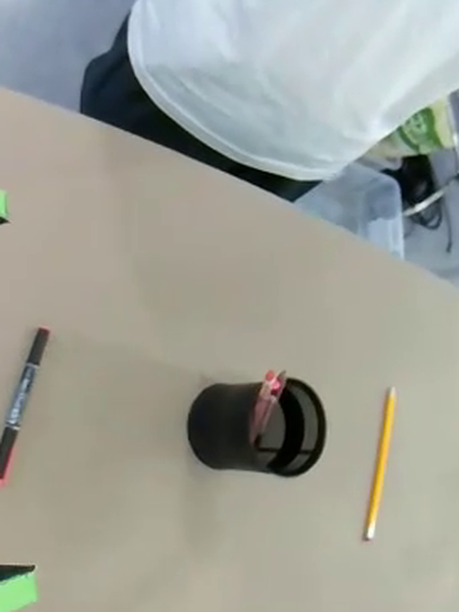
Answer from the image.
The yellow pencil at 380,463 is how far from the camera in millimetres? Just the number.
678
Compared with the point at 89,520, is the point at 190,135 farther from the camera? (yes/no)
yes
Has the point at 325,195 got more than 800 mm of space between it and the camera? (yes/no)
yes
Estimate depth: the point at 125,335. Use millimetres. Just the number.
533
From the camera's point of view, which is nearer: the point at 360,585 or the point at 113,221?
point at 113,221
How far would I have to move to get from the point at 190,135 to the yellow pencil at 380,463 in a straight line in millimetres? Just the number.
474
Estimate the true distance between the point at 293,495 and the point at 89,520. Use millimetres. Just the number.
223
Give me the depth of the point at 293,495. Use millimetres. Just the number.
608
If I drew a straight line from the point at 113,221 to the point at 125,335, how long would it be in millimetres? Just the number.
105
